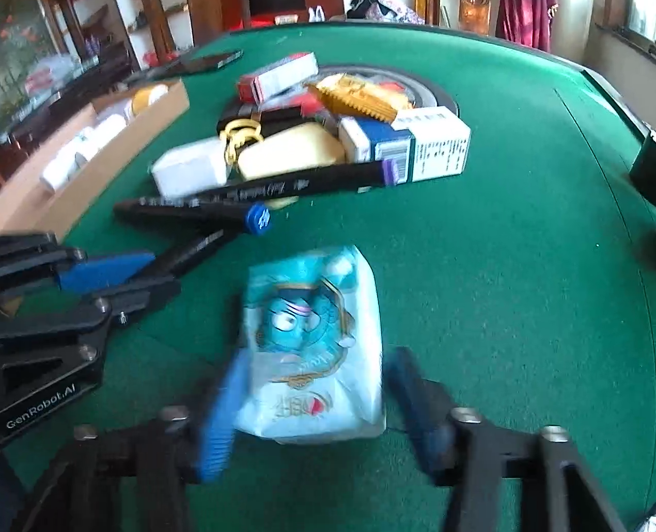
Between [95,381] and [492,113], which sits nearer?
[95,381]

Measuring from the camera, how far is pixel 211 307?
0.153m

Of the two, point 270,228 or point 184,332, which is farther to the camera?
point 270,228

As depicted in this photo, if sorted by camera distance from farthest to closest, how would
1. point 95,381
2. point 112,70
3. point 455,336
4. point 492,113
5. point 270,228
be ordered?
point 112,70 > point 492,113 > point 270,228 > point 455,336 > point 95,381

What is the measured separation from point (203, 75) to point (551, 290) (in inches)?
20.03

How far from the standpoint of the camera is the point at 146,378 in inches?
5.14

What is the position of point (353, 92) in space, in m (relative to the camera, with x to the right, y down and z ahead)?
(0.017, -0.111, 0.181)

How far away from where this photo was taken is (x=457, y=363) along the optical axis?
4.88 inches

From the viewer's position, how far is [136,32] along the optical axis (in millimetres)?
1961

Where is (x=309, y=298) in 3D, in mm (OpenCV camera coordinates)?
(-7, 12, 121)

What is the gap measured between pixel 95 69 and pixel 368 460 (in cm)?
199.0

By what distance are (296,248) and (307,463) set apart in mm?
107

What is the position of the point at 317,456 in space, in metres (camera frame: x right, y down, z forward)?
(-0.003, 0.073, 0.107)

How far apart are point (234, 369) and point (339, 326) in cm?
3.9

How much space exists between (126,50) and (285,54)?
1.690 meters

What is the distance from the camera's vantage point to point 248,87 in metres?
0.273

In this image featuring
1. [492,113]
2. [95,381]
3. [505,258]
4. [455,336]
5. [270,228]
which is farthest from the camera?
[492,113]

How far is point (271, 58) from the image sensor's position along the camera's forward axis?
400 millimetres

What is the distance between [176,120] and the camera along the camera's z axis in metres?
0.302

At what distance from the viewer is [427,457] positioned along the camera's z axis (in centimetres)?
6.6

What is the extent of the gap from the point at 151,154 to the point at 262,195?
0.604ft

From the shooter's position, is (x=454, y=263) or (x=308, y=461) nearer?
(x=308, y=461)

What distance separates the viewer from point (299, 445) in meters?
0.110
